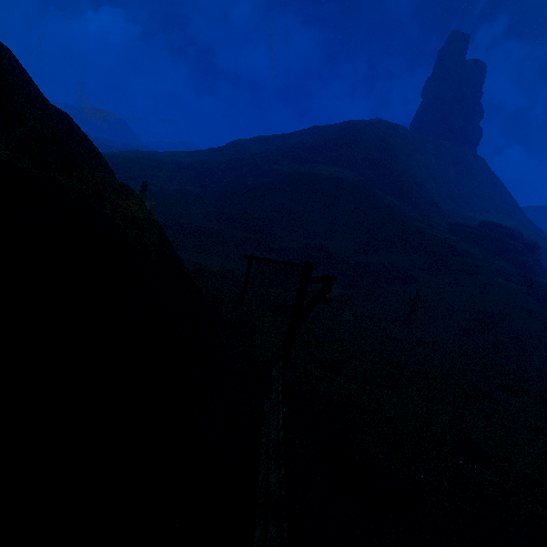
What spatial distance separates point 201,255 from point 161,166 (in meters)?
29.8

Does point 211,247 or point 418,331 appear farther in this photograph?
point 211,247

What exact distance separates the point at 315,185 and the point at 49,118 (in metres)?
32.0

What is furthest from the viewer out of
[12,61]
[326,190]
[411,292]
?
[326,190]

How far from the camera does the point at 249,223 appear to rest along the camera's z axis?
114 ft

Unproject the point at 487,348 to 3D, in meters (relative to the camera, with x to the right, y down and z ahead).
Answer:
(10.94, 3.84, 18.23)

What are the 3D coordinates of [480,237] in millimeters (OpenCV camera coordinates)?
(24807, -4266, 42240)

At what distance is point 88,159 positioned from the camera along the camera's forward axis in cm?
1332

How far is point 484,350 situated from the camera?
17872 mm

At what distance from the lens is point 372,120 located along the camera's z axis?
198ft

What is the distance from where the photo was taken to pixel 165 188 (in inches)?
1673

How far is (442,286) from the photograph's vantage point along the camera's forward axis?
2830 centimetres

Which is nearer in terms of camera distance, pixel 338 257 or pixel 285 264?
pixel 285 264

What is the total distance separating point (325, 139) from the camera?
5319 centimetres

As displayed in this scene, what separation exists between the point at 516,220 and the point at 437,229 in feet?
160

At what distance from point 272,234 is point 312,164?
19421 millimetres

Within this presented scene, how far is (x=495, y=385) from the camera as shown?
12903 millimetres

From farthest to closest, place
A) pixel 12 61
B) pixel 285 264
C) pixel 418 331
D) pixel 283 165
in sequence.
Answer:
pixel 283 165 > pixel 418 331 > pixel 285 264 > pixel 12 61

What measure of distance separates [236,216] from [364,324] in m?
21.0

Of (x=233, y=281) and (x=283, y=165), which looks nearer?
(x=233, y=281)

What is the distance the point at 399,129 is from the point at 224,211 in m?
44.5

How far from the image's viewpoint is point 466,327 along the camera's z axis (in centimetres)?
2149

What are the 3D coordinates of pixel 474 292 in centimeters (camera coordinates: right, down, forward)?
(1541, 143, 2724)
